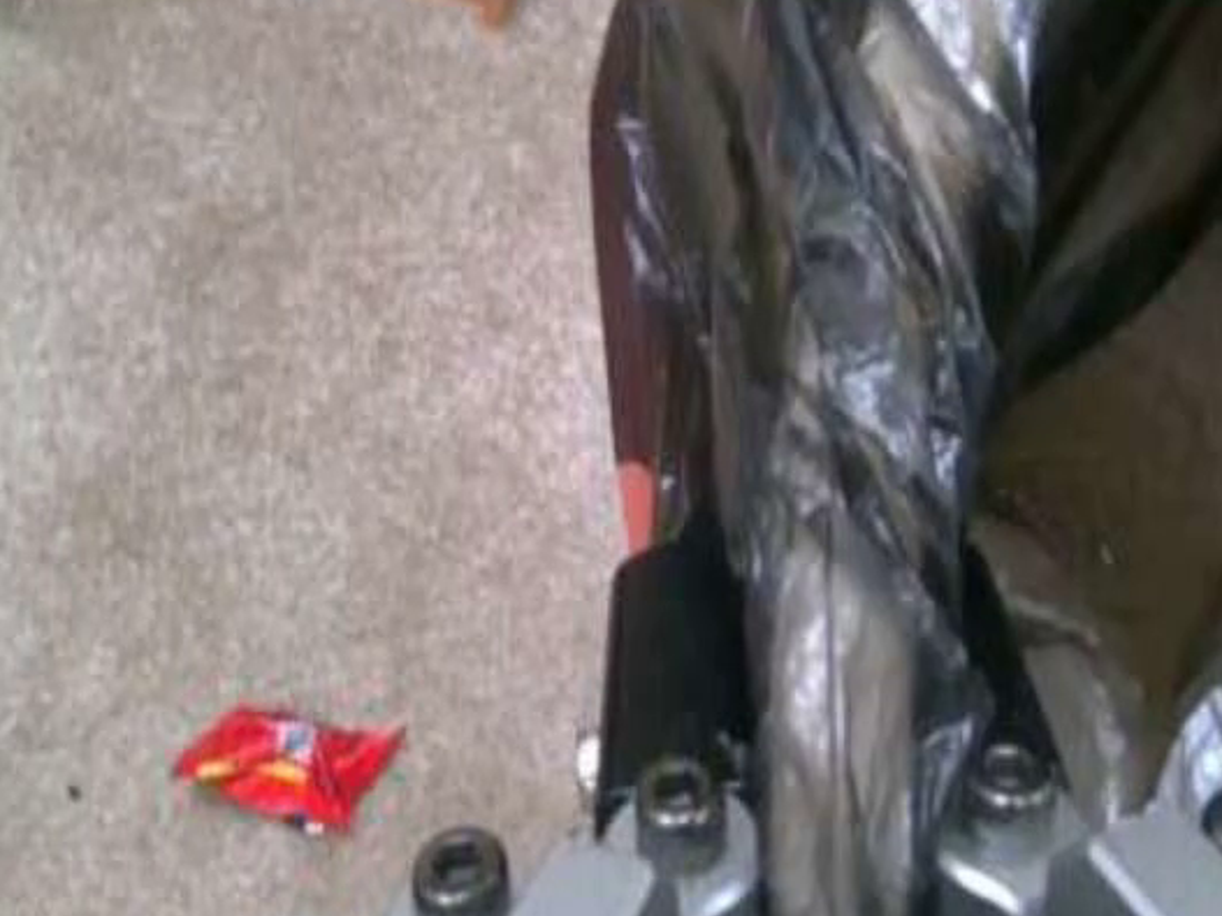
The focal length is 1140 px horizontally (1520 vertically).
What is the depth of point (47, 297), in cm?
52.3
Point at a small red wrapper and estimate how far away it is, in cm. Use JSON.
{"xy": [288, 764], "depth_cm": 43.3}
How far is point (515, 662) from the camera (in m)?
0.488
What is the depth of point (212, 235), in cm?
56.4
